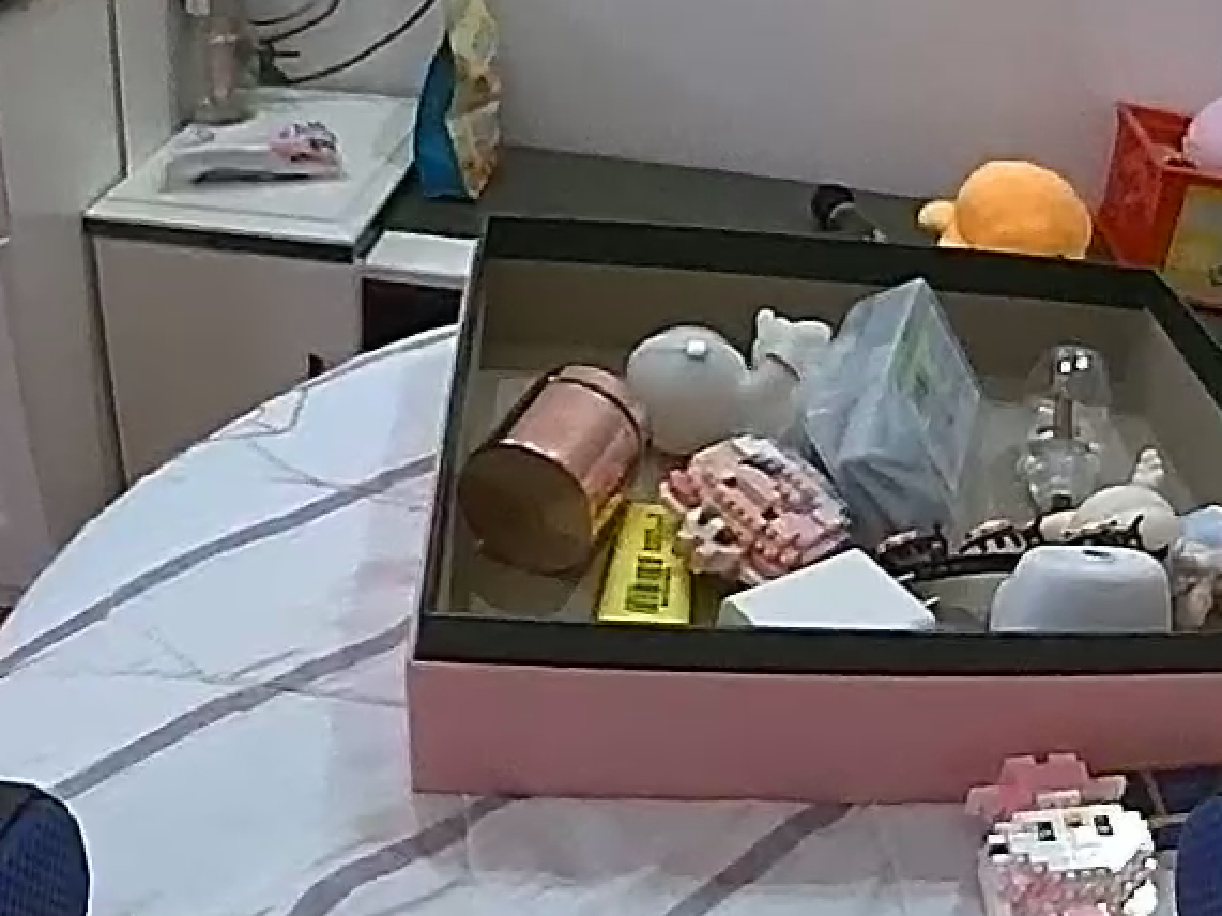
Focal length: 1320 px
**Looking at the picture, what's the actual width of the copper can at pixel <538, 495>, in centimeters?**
4.2

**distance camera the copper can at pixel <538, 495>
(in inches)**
15.2

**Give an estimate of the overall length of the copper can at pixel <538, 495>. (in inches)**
2.6

